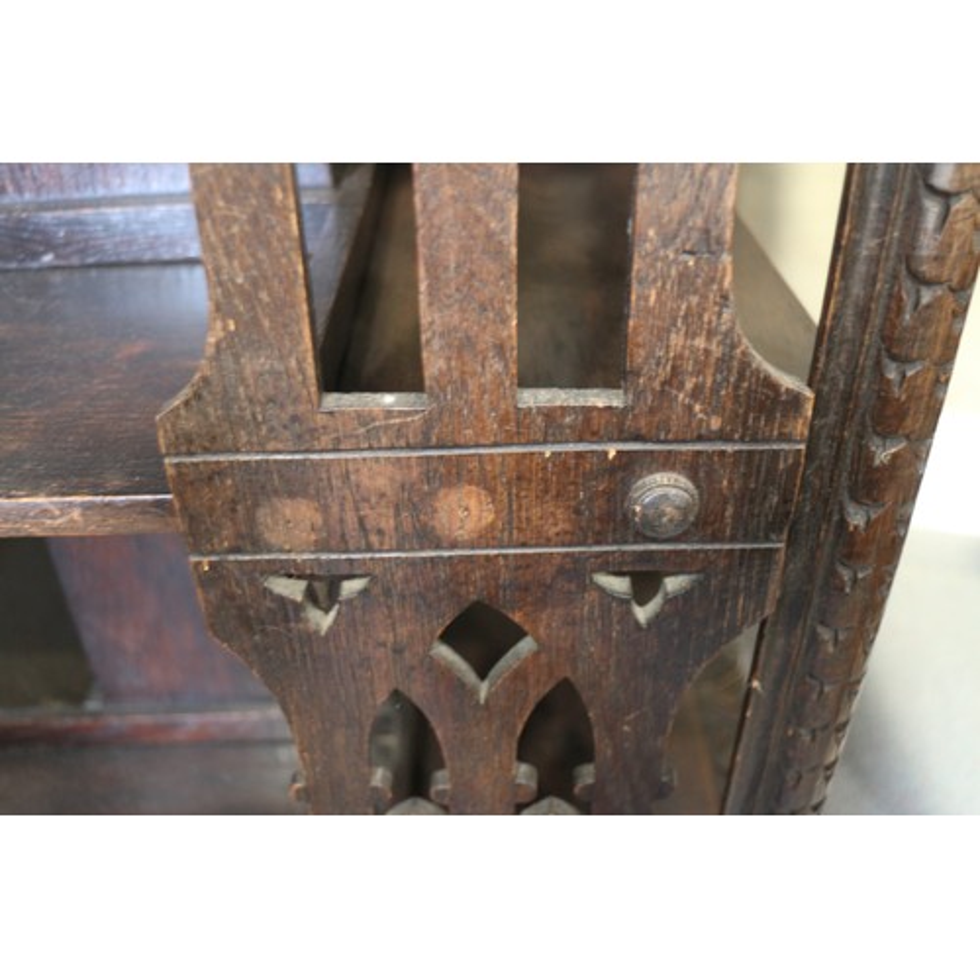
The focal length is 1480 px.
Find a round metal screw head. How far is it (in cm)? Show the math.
Pixel: (663, 504)
Opposite edges: (632, 518), (696, 490)
Size in the image = sqrt((696 - 632)**2 + (518 - 490)**2) = 70 px
Actual size ~ 2.2 cm
Distance = focal length * actual size / size in the image = 1480 * 2.2 / 70 = 46.5 cm
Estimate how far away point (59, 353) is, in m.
0.570
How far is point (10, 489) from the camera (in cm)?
48.2
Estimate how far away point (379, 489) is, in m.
0.457
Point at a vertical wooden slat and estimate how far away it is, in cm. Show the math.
Pixel: (249, 312)
Opposite edges: (245, 445), (253, 165)
Size in the image = sqrt((253 - 245)**2 + (445 - 165)**2) = 280 px
Actual size ~ 8.1 cm
Distance = focal length * actual size / size in the image = 1480 * 8.1 / 280 = 42.8 cm
